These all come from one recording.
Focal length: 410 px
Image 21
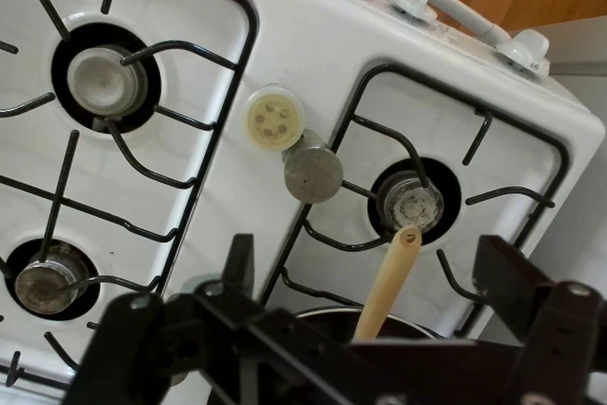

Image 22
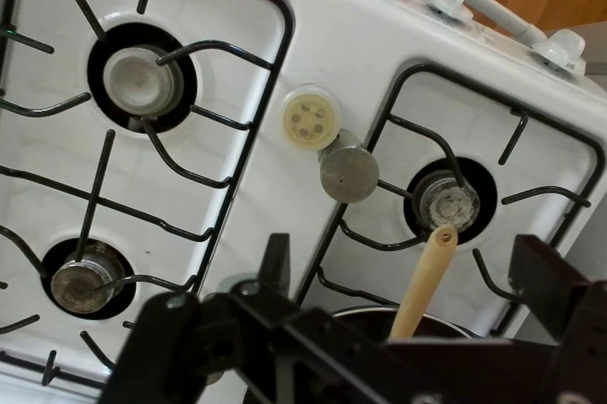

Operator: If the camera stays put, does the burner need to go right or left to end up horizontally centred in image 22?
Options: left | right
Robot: right
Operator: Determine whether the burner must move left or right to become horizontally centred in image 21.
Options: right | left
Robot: right
